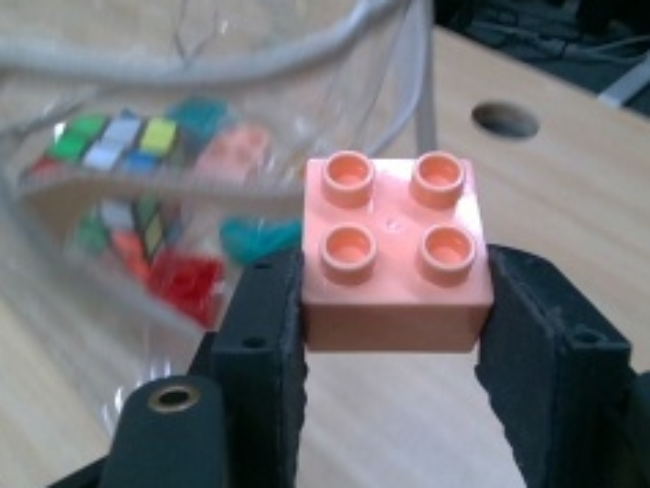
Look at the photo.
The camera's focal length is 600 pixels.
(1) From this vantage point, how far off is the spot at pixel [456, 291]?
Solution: Estimated at 8.7 cm.
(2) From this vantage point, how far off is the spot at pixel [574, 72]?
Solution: Estimated at 183.2 cm.
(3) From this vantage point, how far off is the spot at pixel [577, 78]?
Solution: Estimated at 180.6 cm.
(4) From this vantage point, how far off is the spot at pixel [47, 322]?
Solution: Estimated at 28.6 cm.
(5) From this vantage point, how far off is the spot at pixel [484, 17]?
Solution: Estimated at 204.6 cm.
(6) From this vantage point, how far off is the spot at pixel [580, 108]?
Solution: Estimated at 45.6 cm.
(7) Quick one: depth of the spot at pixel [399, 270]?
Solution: The depth is 9.0 cm.
